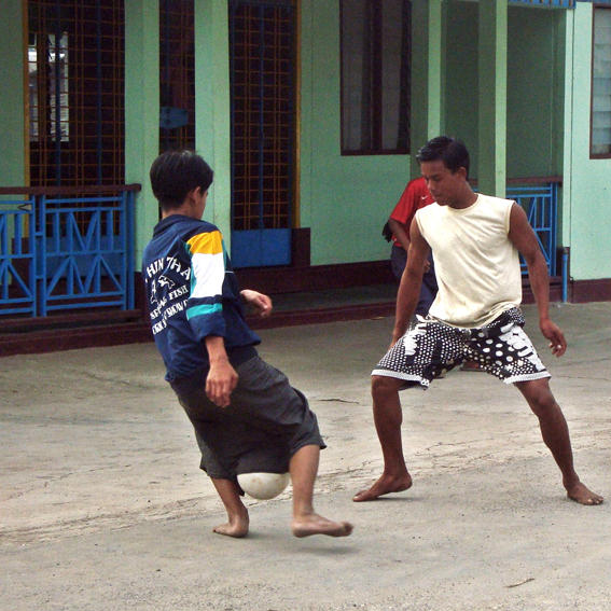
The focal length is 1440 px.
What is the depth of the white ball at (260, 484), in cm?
536.7
